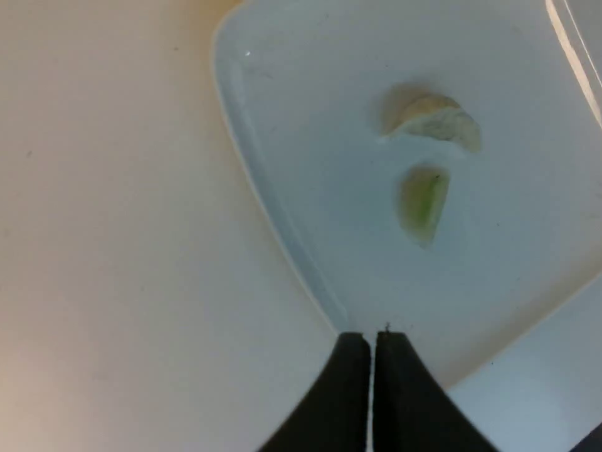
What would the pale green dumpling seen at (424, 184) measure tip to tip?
Around 4.4 cm long.
